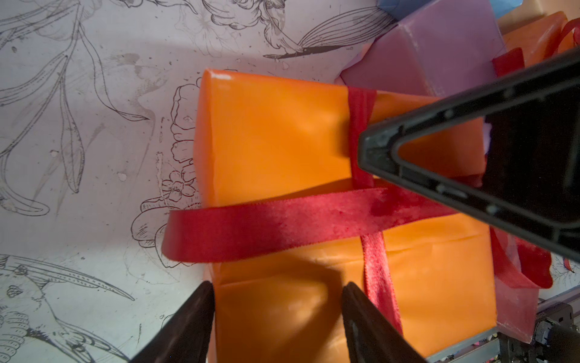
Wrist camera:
- fingers to the orange gift box at x=270, y=146 forward along the gripper's axis (cm): 1.9
- the orange gift box at x=270, y=146 sideways distance from gripper (cm; positive means right): -0.4
- the orange gift box at x=270, y=146 offset above or below gripper aim (wrist camera) (cm; positive means up): 6.1
